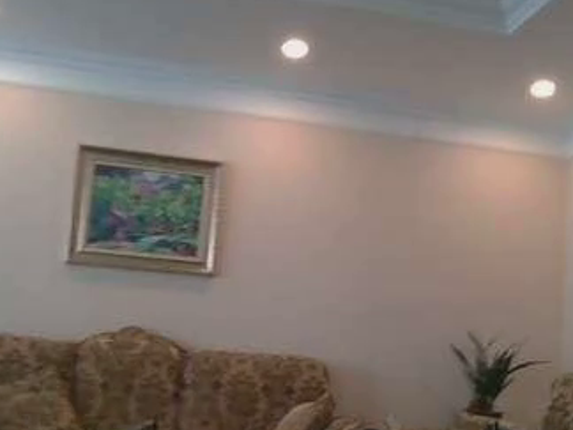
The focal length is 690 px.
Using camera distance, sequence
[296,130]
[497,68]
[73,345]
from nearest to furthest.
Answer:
[73,345]
[497,68]
[296,130]

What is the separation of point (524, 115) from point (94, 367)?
282.6 cm

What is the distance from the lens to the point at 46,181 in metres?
3.582

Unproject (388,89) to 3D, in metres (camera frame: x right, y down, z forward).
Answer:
(0.565, -0.691, 3.912)

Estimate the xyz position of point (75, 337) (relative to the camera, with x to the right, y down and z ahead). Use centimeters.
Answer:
(-107.0, 62.0, 345.9)

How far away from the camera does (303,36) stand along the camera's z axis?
336.3cm

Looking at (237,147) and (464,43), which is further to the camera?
(237,147)

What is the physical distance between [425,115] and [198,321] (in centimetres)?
179.0

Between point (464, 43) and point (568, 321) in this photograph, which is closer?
point (464, 43)

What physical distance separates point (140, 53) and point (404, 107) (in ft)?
4.987

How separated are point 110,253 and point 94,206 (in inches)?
10.33

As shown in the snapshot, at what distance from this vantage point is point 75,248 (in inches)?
139.44

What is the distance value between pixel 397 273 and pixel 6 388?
6.956 feet

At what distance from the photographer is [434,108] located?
414.5 centimetres

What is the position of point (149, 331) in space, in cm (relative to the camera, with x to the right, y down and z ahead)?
(-69.2, 59.3, 346.1)

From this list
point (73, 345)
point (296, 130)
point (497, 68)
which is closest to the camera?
point (73, 345)

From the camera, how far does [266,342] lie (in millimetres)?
3661

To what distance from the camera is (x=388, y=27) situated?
3.230 meters

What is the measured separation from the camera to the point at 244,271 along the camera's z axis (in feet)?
12.189

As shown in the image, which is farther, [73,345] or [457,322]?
[457,322]

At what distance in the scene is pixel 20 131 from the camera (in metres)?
3.602

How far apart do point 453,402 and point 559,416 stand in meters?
1.199

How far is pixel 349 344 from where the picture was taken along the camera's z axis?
3758 mm
